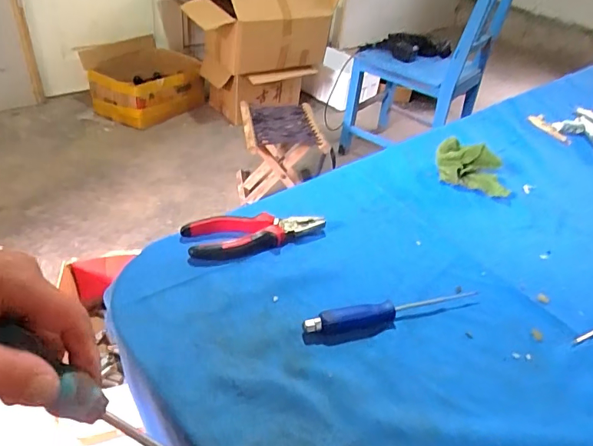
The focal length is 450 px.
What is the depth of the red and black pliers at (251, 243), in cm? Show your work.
Edges: (181, 236), (325, 225)
Real size across the line of sight ~ 16.6 cm
Apparent size = sqrt((325 - 181)**2 + (236 - 225)**2) = 144 px
Distance from the camera = focal length * real size / apparent size = 450 * 16.6 / 144 = 51.9 cm
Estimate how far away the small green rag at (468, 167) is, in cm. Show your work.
Edges: (438, 170), (510, 192)
Real size across the line of sight ~ 11.1 cm
Apparent size = sqrt((510 - 438)**2 + (192 - 170)**2) = 75 px
Distance from the camera = focal length * real size / apparent size = 450 * 11.1 / 75 = 66.6 cm
